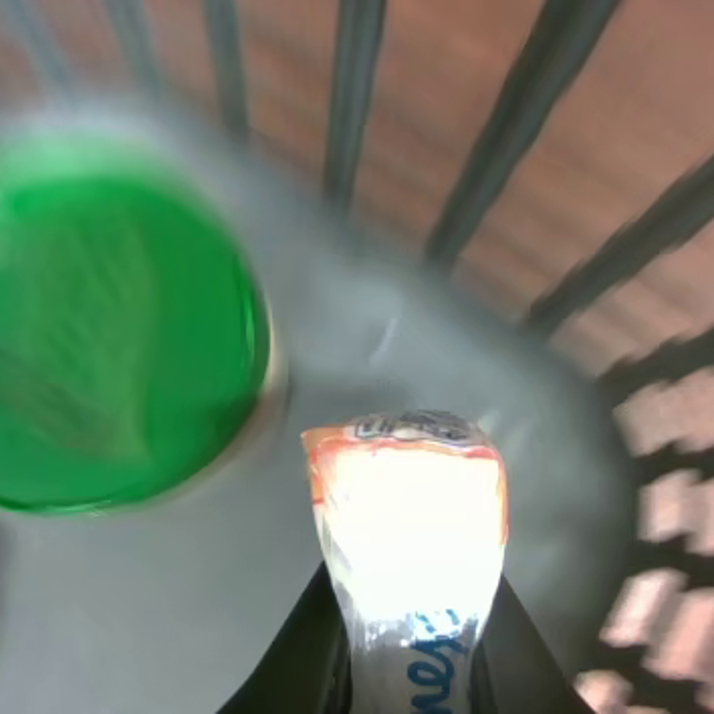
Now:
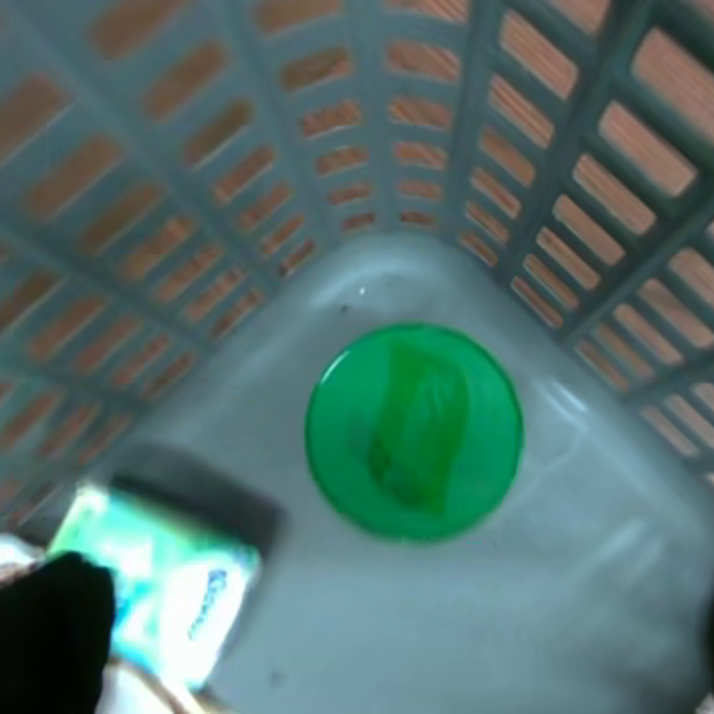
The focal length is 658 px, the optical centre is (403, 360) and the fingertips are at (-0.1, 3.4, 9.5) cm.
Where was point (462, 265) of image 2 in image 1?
[179, 116]
